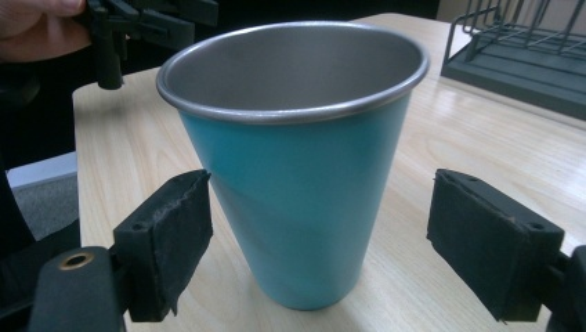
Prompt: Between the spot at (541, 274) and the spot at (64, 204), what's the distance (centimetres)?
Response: 140.4 cm.

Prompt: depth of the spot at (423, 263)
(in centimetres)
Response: 16.2 cm.

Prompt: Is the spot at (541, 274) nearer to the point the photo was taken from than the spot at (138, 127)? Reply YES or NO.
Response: YES.

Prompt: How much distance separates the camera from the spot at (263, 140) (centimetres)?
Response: 7.9 cm.

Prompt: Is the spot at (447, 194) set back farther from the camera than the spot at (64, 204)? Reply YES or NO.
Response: NO.

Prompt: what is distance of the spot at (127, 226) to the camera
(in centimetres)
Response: 6.4 cm.

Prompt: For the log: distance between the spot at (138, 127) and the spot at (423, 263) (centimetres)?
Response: 28.0 cm.

